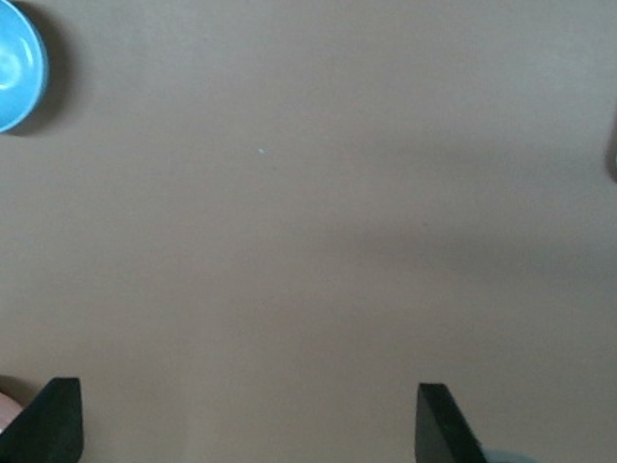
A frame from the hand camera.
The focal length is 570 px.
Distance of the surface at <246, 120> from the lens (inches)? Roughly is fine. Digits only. 23
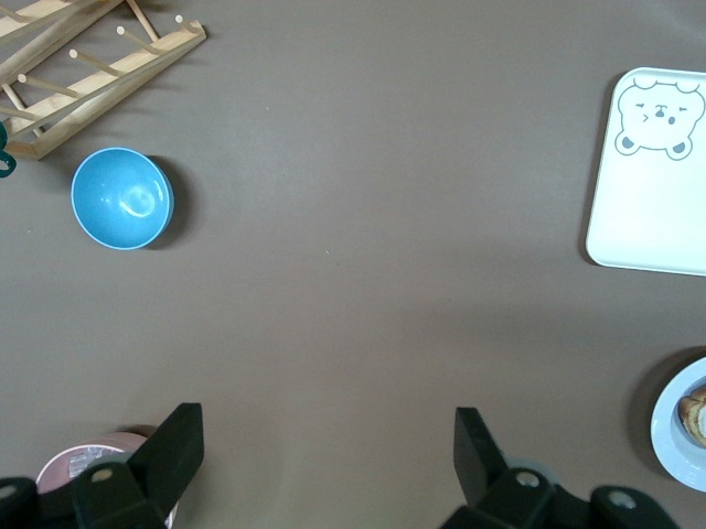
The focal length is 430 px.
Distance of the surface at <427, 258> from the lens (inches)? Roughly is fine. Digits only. 24
